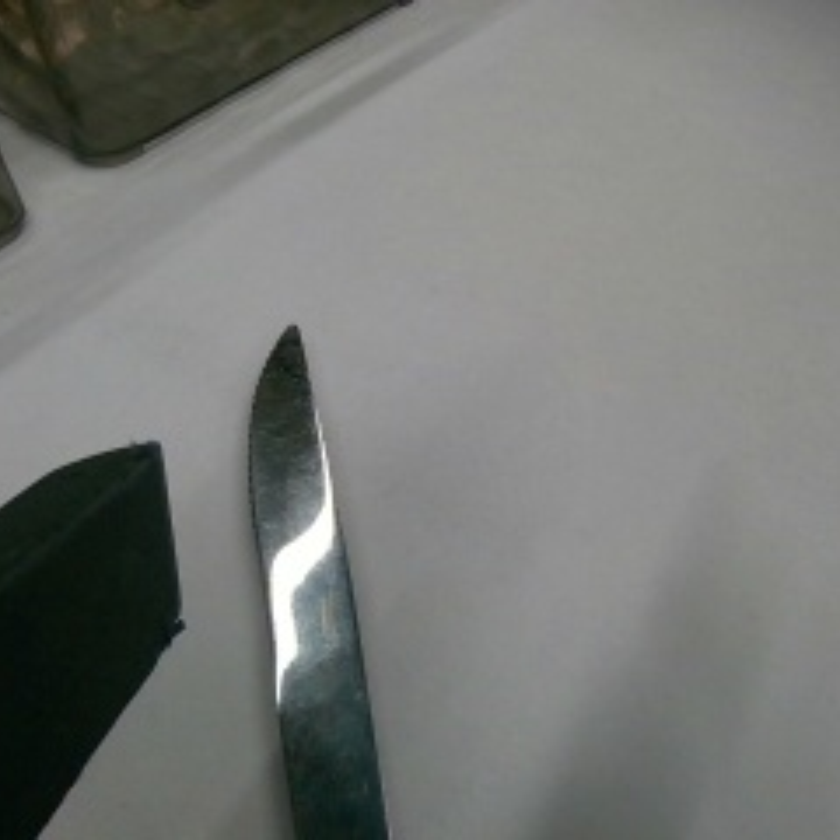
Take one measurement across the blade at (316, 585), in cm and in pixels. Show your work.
Actual size ≈ 1.4 cm
Edges: (269, 592), (348, 581)
Size in pixels = √((348 - 269)² + (592 - 581)²) = 80 px
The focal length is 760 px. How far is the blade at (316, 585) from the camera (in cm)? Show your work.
Depth = focal length × actual size / size in pixels = 760 × 1.4 / 80 = 13.3 cm
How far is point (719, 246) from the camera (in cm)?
20.9
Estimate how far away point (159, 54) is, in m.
0.196
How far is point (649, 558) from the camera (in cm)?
14.7
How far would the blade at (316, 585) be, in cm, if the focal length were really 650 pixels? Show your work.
Depth = focal length × actual size / size in pixels = 650 × 1.4 / 80 = 11.4 cm
